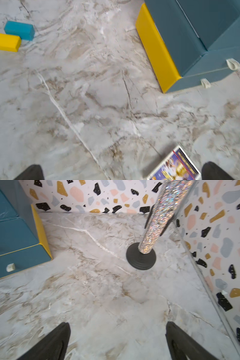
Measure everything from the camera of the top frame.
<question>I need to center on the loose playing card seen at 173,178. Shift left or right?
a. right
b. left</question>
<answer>a.</answer>
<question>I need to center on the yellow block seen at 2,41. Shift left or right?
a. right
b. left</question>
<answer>b.</answer>
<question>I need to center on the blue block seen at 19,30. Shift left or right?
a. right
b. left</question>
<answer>b.</answer>
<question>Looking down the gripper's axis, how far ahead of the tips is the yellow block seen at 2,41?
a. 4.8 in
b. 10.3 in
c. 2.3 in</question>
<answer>b.</answer>
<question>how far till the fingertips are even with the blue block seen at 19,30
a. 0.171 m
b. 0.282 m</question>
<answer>b.</answer>
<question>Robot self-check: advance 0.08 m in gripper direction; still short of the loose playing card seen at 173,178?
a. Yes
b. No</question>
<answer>a.</answer>
